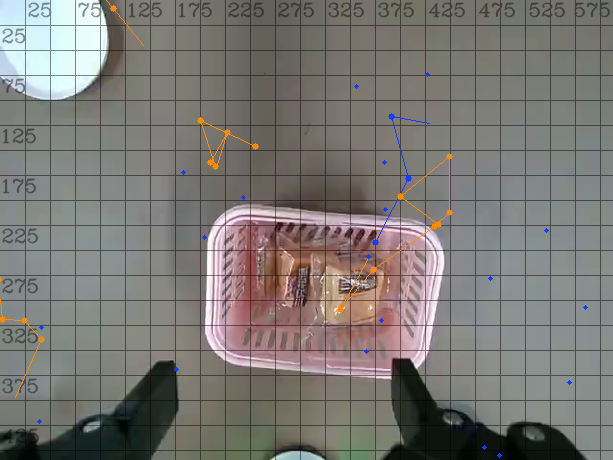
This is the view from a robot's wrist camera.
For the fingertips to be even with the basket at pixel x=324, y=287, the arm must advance 319 millimeters.
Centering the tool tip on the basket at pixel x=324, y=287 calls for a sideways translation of 29 millimeters to the right.
